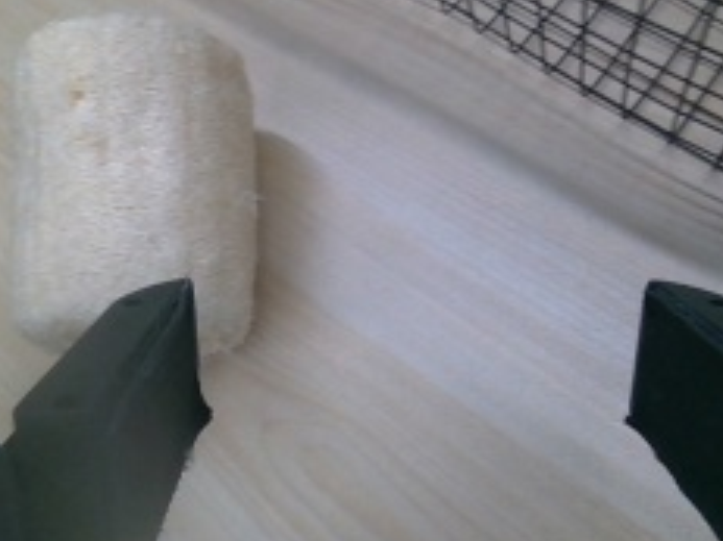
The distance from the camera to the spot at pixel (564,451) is 16 centimeters.
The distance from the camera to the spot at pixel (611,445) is 16 centimeters.
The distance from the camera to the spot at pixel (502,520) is 16 centimeters.
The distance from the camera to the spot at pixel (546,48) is 20 centimeters.
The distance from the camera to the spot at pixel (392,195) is 20 centimeters.
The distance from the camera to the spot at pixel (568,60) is 20 centimeters.
